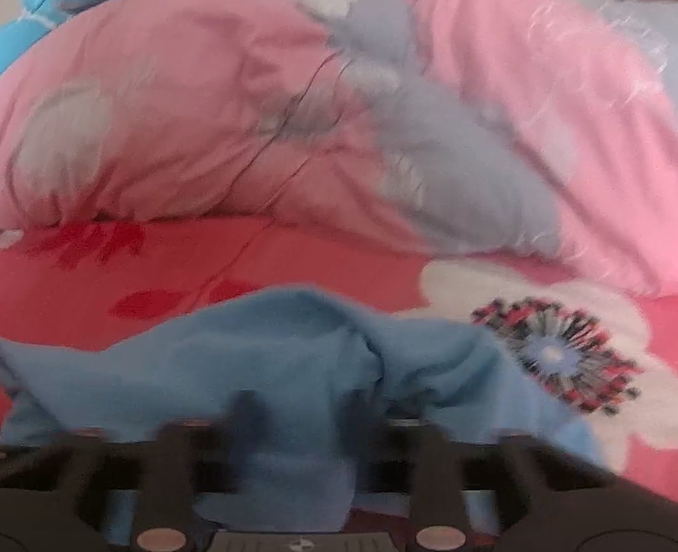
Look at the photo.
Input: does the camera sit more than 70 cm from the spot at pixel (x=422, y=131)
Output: no
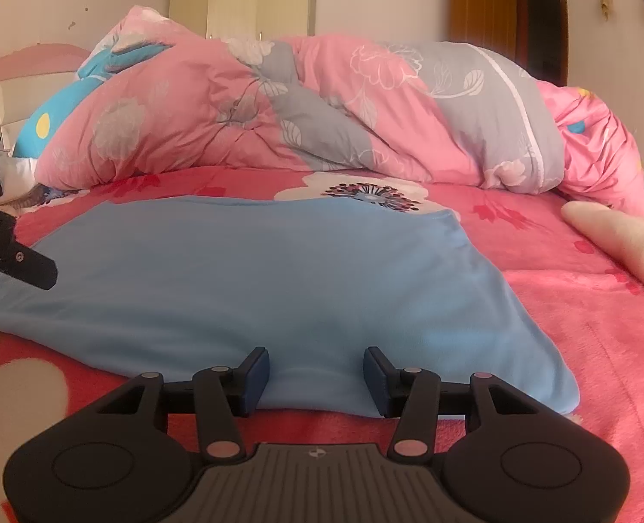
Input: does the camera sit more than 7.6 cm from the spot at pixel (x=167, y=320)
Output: yes
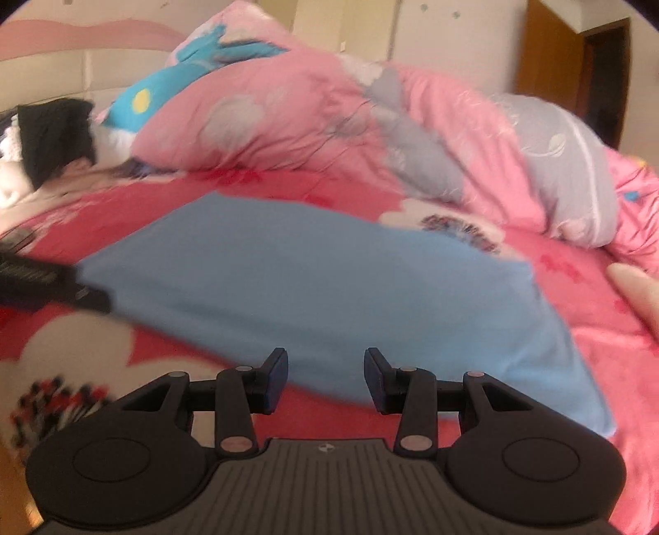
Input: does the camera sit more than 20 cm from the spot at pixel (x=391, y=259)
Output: yes
